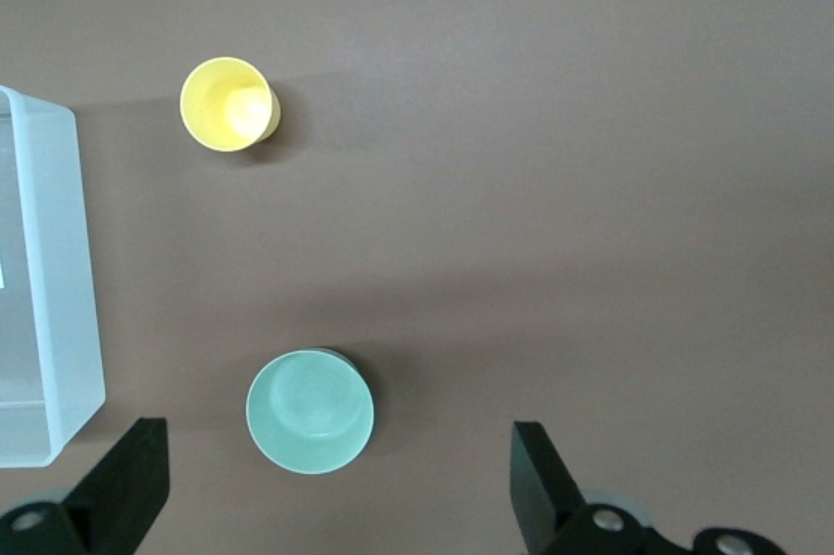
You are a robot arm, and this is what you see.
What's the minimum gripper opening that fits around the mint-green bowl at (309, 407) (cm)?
roughly 12.1 cm
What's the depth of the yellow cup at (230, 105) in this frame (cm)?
It's 55.3 cm away.
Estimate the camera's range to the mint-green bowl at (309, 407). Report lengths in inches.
It's roughly 23.0 in from the lens.
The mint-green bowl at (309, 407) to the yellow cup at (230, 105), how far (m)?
0.308 m
